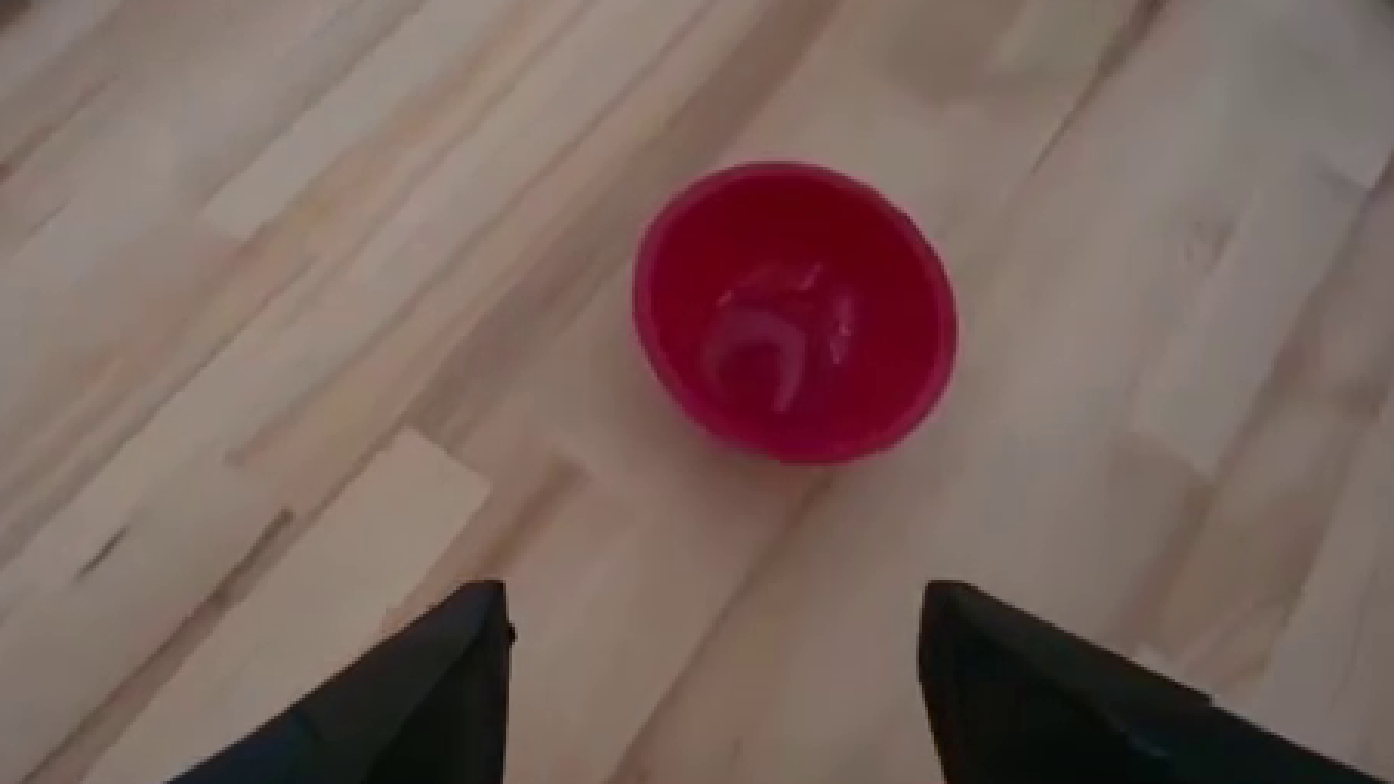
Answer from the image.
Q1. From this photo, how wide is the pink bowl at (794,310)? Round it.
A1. Just about 12 centimeters.

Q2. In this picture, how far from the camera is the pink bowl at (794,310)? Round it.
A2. I'd estimate 39 centimeters.

